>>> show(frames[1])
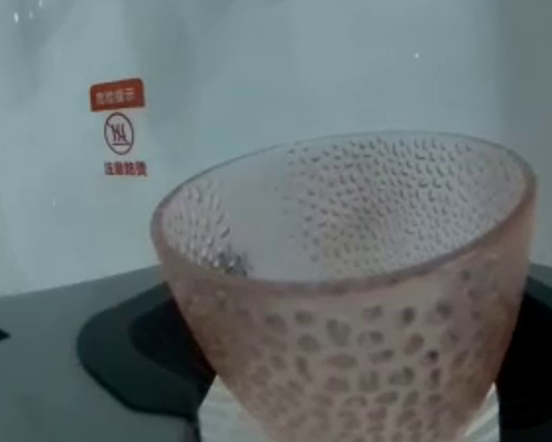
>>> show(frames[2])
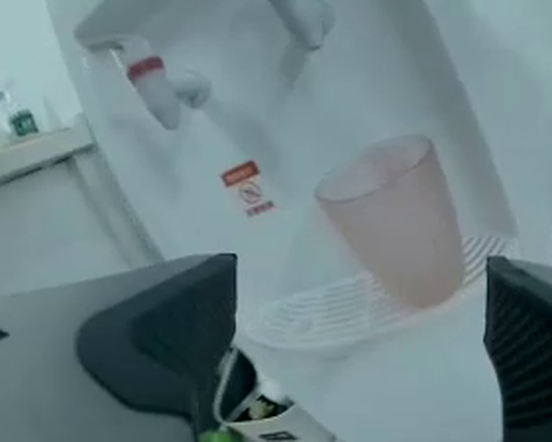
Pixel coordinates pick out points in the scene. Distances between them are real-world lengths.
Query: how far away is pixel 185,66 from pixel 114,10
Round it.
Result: 7 cm.
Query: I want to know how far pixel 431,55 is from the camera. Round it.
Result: 14 cm.
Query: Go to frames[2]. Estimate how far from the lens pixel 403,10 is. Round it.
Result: 14 cm.
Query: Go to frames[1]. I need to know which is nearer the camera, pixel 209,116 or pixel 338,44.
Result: Pixel 338,44.
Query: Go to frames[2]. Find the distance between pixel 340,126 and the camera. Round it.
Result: 20 cm.
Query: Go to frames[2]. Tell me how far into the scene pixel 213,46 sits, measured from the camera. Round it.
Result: 20 cm.
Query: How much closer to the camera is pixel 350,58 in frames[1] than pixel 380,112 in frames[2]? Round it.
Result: 10 cm.
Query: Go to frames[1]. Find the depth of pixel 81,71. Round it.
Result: 12 cm.
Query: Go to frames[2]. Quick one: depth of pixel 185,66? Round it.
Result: 21 cm.
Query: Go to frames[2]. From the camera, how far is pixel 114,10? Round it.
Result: 19 cm.
